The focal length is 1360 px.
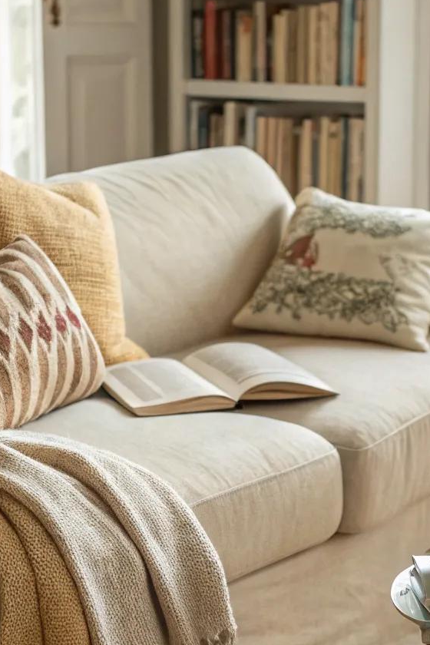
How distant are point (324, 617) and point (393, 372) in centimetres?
56

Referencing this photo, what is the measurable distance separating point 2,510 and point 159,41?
344 cm

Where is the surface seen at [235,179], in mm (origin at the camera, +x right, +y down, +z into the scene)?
(49, -339, 3248)

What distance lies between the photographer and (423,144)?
4.41 m

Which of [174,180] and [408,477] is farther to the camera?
[174,180]

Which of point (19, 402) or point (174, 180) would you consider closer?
point (19, 402)

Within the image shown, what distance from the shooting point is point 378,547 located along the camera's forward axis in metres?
2.54

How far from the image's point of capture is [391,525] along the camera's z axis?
2578mm

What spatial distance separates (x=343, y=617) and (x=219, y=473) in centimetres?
46

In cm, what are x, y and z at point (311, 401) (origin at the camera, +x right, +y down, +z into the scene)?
(18, 15, 259)

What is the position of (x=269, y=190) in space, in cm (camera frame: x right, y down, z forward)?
(13, -32, 331)

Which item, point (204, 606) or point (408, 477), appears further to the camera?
point (408, 477)

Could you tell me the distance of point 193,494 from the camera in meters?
2.10

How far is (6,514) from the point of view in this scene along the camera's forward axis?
1.82 m

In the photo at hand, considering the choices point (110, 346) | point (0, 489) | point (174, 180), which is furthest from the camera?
point (174, 180)

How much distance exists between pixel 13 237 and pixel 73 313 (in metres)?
0.19

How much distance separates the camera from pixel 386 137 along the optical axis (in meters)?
4.29

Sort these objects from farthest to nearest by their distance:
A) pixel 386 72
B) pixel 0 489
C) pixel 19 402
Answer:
pixel 386 72, pixel 19 402, pixel 0 489

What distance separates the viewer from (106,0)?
4.66 m

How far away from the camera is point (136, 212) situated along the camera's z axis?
9.78 ft

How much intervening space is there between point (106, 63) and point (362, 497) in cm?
262

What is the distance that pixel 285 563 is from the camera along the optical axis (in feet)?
7.63

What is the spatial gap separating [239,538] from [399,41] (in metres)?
2.52
